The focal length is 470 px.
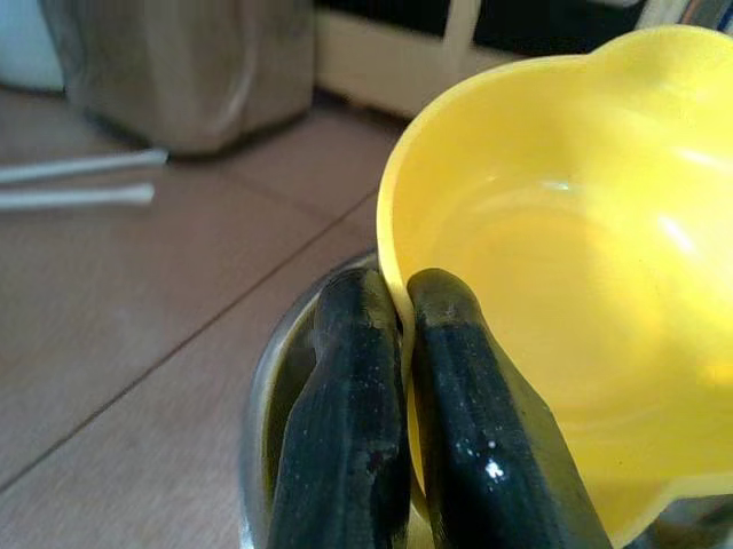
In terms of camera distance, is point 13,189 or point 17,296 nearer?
point 17,296

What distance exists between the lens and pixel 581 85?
142mm

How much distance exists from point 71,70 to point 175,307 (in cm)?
16.0

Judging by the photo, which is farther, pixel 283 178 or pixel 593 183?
pixel 283 178

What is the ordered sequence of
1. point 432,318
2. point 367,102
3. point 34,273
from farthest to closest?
point 367,102, point 34,273, point 432,318

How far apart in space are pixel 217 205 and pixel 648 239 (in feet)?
0.611

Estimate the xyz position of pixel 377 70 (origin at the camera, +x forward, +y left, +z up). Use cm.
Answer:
(27.4, -0.4, 12.1)

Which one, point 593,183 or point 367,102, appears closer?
point 593,183

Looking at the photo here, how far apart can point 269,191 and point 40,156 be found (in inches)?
4.96

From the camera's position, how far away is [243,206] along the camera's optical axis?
0.753 ft

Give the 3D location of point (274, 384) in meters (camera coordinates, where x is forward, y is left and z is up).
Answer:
(0.147, 0.031, -0.036)

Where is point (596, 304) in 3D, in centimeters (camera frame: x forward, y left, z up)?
(14.9, -7.3, -1.0)

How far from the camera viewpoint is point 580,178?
0.159 m

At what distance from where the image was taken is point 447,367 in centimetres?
6.7

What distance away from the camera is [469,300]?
8.3cm

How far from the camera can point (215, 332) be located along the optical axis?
0.566 feet

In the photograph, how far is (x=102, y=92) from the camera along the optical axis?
240 mm

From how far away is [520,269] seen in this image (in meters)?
0.151

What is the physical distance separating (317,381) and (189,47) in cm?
20.1

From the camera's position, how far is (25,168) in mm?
228

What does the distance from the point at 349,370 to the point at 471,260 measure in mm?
92

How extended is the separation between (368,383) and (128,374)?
12.6 cm

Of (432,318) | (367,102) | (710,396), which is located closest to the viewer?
(432,318)
